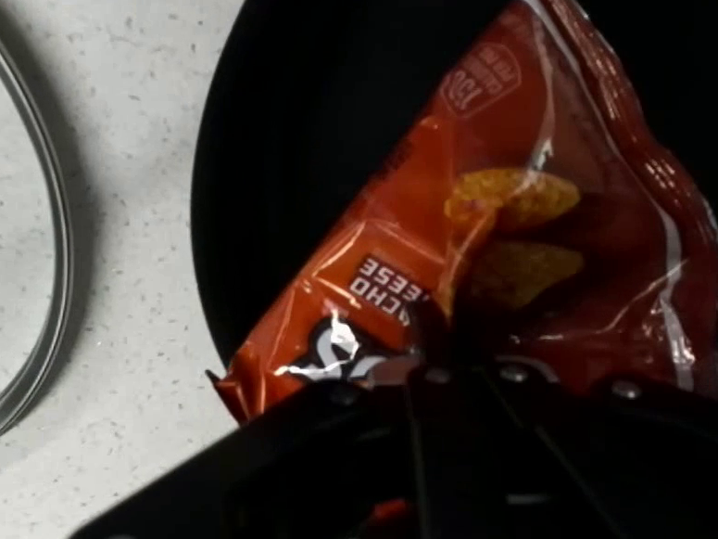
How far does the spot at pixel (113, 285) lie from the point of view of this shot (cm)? 27.8
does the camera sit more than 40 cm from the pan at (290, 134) no
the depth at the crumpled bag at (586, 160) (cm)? 15.6
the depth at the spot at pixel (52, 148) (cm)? 24.1
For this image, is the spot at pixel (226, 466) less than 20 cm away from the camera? yes
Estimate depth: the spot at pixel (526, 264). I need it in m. 0.157
